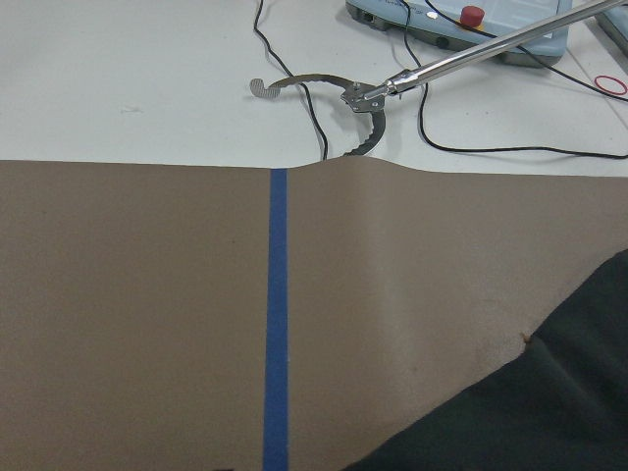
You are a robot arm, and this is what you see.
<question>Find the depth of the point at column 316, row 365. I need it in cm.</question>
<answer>20.8 centimetres</answer>
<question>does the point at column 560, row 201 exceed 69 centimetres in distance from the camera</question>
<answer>no</answer>
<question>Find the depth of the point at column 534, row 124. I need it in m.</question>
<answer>0.523 metres</answer>
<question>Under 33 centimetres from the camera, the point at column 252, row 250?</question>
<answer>yes</answer>
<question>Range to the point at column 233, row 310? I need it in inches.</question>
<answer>8.8 inches</answer>
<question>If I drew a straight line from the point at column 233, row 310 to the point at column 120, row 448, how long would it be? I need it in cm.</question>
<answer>7.4 centimetres</answer>
